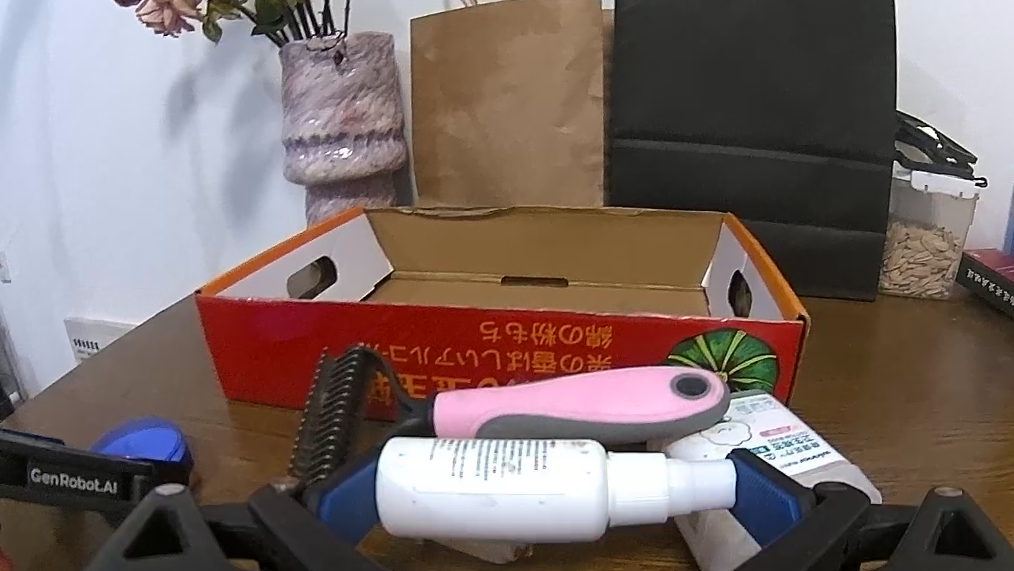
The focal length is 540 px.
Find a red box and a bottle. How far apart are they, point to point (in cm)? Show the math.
Red box: pixel (469, 272), depth ~ 47.4 cm
Bottle: pixel (508, 491), depth ~ 11.9 cm
Difference across the image ~ 11.1 cm
Depth difference = 47.4 - 11.9 = 35.5 cm
Straight-line distance = sqrt(difference across the image**2 + depth difference**2) = sqrt(11.1**2 + 35.5**2) = 37.2 cm
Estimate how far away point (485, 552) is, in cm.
18.5
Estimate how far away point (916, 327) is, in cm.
38.4
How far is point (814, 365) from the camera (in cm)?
33.0
